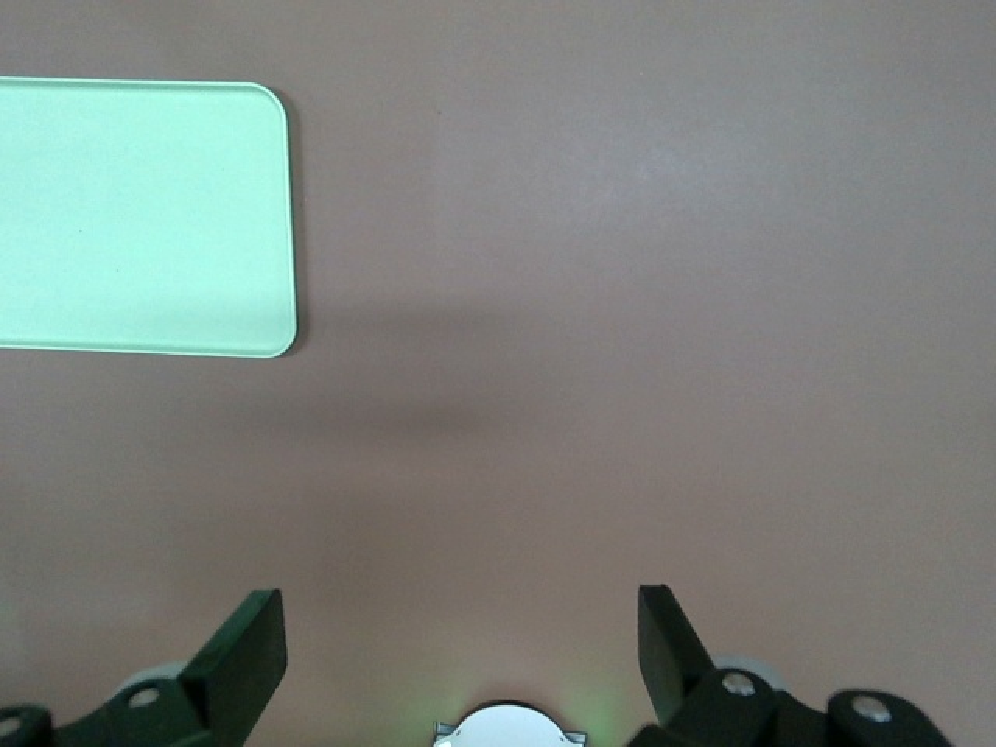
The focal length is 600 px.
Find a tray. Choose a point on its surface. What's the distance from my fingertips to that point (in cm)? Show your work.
Where the fingertips would meet: pixel (462, 595), depth ≈ 16.4 cm
Tray: pixel (148, 217), depth ≈ 60.4 cm
Forward = object depth − fingertip depth = 60.4 − 16.4 = 44.0 cm
Right of the fingertips ≈ -34.6 cm
Down from the fingertips ≈ -22.1 cm
Total distance = √(forward² + right² + down²) = √(44.0² + (-34.6)² + (-22.1)²) = 60.2 cm
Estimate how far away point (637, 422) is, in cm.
62.9
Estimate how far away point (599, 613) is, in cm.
68.4
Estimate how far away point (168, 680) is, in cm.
10.7
